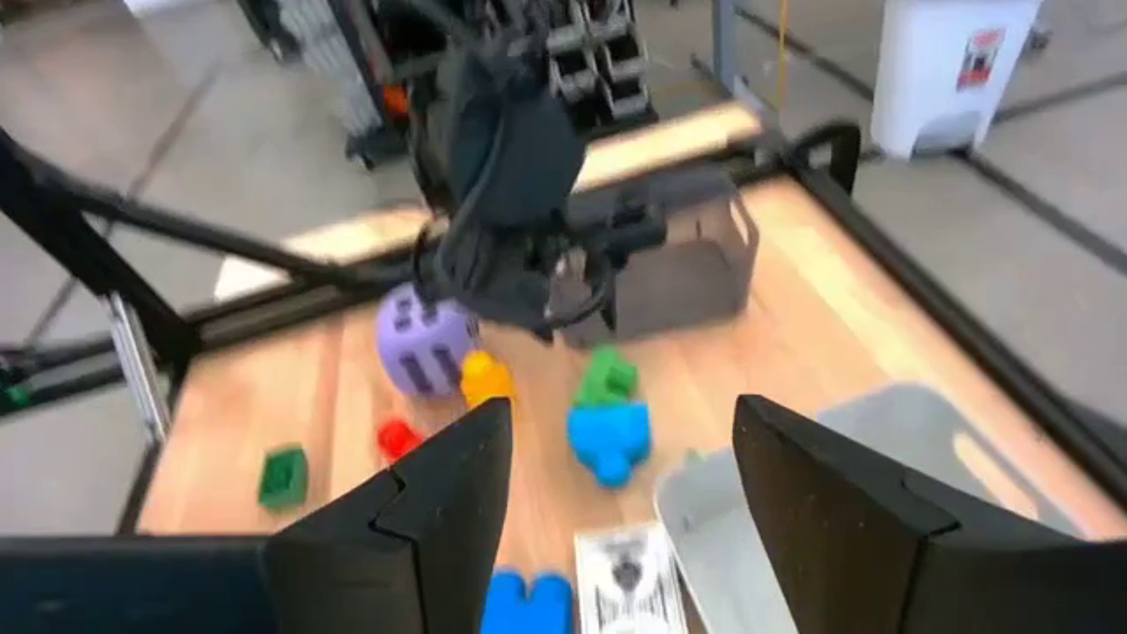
<question>Width across the blue plastic brick @ (608, 430), please.</question>
<answer>6.0 cm.</answer>
<question>Before I pick it up, is the green brick @ (284, 485) wider than 5.2 cm? (yes/no)</question>
<answer>No.</answer>
<question>Give me the depth of the grey bin @ (682, 280).</question>
<answer>56.0 cm.</answer>
<question>Give me the depth of the blue plastic brick @ (608, 430).</question>
<answer>43.4 cm.</answer>
